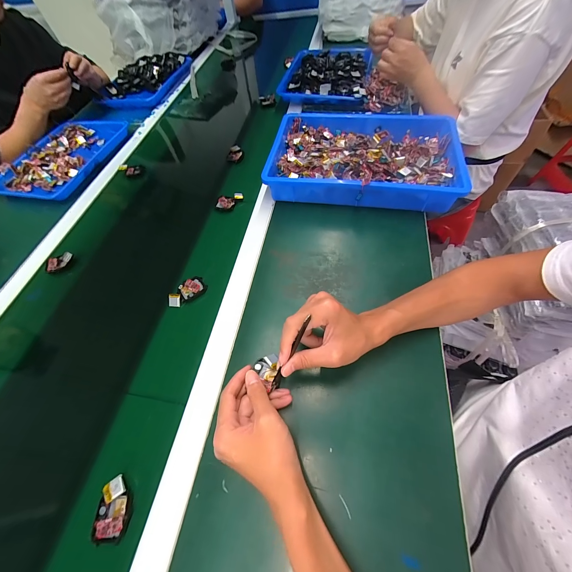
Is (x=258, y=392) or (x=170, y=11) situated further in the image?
(x=170, y=11)

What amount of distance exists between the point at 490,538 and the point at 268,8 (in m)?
2.26

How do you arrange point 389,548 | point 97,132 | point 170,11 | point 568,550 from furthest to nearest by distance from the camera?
point 170,11 → point 97,132 → point 389,548 → point 568,550

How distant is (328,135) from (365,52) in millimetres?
496

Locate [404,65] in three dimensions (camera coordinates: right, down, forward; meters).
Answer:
(0.293, -0.543, 0.629)

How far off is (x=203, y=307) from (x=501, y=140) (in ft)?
2.82

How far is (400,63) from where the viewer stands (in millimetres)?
625

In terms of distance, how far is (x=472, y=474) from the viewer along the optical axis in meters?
0.34

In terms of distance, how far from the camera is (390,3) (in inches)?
34.51

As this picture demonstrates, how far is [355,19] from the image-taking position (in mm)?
918

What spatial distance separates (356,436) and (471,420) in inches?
7.45

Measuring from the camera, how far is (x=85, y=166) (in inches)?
25.66

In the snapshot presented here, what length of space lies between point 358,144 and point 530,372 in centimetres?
47.2

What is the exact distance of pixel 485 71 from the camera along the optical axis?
55.6 centimetres

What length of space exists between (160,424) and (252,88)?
1855 mm

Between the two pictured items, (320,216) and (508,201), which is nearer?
(320,216)

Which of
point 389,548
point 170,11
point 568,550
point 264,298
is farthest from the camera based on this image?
point 170,11

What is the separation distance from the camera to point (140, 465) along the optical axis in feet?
1.05

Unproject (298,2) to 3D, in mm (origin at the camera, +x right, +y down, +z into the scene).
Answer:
(74, -1663, 1499)

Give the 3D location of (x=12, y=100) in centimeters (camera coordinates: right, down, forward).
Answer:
(-83.8, -56.7, 78.1)

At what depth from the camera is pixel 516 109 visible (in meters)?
0.60

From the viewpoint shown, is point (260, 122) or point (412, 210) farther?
point (260, 122)

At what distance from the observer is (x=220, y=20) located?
43.68 inches
